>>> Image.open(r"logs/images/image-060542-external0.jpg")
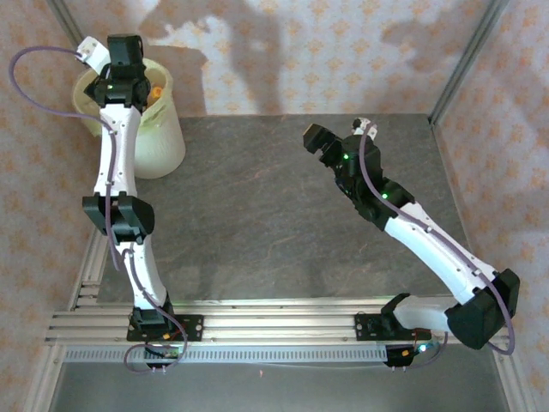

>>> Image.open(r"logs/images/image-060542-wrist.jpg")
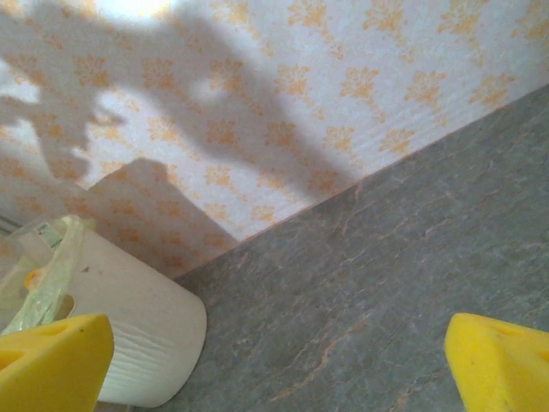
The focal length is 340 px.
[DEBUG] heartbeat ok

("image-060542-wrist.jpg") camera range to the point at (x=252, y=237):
71cm
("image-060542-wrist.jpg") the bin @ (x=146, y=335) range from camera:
54cm
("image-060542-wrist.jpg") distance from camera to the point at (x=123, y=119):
52cm
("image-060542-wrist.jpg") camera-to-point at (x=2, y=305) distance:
59cm
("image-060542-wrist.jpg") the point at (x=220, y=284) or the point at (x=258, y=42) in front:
the point at (x=258, y=42)
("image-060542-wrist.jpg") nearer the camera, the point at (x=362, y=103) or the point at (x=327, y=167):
the point at (x=362, y=103)
